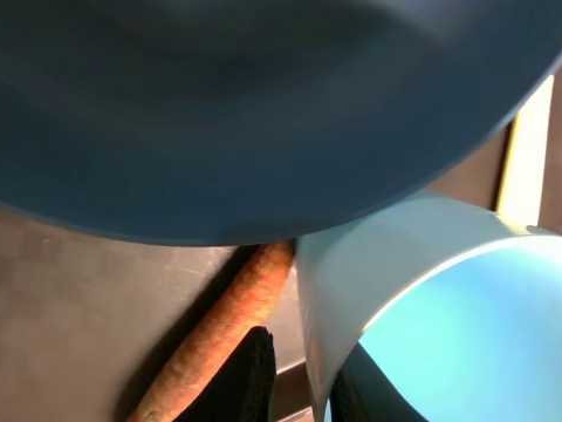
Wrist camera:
<question>Which is further into the scene, the surface at <177, 102> or the surface at <24, 312>?</question>
<answer>surface at <24, 312></answer>
<question>From this vantage point, how far off is the surface at <437, 218>? Measure in cm. Just the number.</question>
<answer>8.7</answer>
<question>Report the point-to-point distance between the surface at <437, 218> and the surface at <477, 90>. Measure in cm. Just the number.</question>
<answer>3.9</answer>
<question>what is distance between the surface at <177, 102> and the surface at <24, 312>
Measure in cm. Just the number.</question>
<answer>9.6</answer>
<question>depth of the surface at <412, 333>
Measure in cm. Just the number.</question>
<answer>13.1</answer>
<question>I'd like the distance from the camera to the surface at <477, 90>. Measure in cm. Just the number.</question>
<answer>9.9</answer>
<question>What is the distance between the camera and the surface at <74, 28>? Measure in cm. Just the number.</question>
<answer>10.8</answer>
